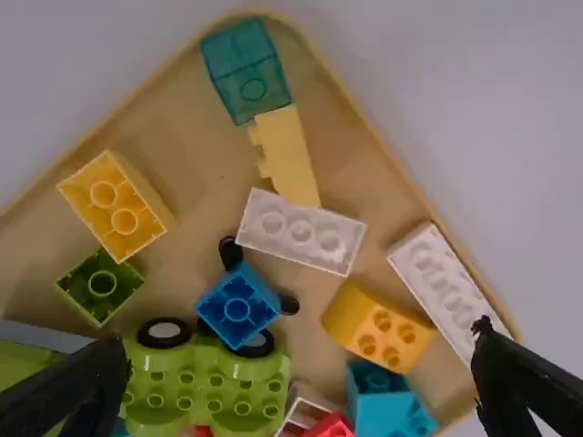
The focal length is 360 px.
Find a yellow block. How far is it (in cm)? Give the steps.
Location: (119, 205)
Edge pixels: (86, 164), (149, 245)
Size in the image = sqrt((149 - 86)^2 + (245 - 164)^2) = 103 px
Physical size ≈ 4.9 cm
Distance = focal length * physical size / size in the image = 360 * 4.9 / 103 = 17.1 cm
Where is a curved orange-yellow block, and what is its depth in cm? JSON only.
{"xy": [378, 326], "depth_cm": 19.9}
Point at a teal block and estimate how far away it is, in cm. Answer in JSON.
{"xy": [247, 68], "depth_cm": 16.2}
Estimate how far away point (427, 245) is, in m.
0.197
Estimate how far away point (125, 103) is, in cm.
18.2
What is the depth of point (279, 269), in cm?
20.8
